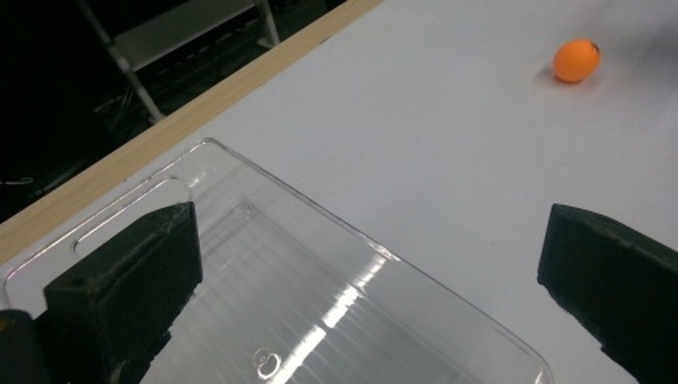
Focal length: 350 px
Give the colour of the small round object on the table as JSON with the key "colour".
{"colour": "orange"}

Can you tell me whether pixel (x=213, y=88) or pixel (x=323, y=156) is closer to the camera?
pixel (x=323, y=156)

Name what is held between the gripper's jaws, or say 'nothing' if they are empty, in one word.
Nothing

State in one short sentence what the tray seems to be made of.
The tray seems to be made of clear plastic.

Is the tray at pixel (x=320, y=280) nearer to the point the photo was taken from than the ball at pixel (x=576, y=61)?
yep

What is the distance between pixel (x=282, y=250) and the ball at pixel (x=576, y=61), measured point to point?
33.6 centimeters

